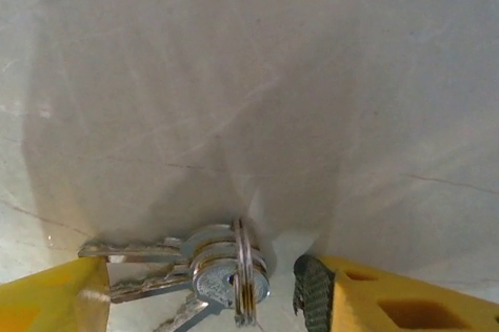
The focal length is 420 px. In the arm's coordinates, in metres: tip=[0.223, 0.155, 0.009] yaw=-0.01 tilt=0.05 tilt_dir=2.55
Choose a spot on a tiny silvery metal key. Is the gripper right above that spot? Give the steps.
Tiny silvery metal key: at (217, 263)
Going straight down, the gripper lands at: (208, 278)
Error right in the picture ≈ 0.003 m
Error up in the picture ≈ 0.008 m
Picture right, in the arm's axes = (cos(yaw), sin(yaw)) = (cos(-0.01), sin(-0.01)) = (1.000, -0.010)
Picture up, in the arm's axes = (-sin(yaw), cos(yaw)) = (0.010, 1.000)
Move = error right × picture right + error up × picture up = 0.003 × (1.000, -0.010) + 0.008 × (0.010, 1.000) = (0.003, 0.008) m
New position = tip + move = (0.223, 0.155) + (0.003, 0.008) = (0.226, 0.163) m
Distance to move = √(0.003² + 0.008²) = 0.009 m
Lined up (within 0.02 m)? 0.009 < 0.02, so yes
